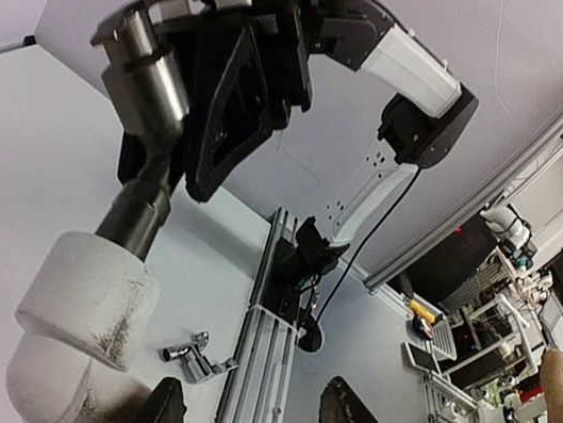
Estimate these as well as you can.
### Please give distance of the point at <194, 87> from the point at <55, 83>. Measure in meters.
I get 0.677 m.

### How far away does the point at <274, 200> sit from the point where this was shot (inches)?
That's 32.3 in.

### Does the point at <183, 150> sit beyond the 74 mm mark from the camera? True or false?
True

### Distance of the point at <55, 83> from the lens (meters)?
Maybe 0.615 m.

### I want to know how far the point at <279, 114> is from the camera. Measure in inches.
7.4 in, roughly.

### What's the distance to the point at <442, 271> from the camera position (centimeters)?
It's about 165.4 cm away.

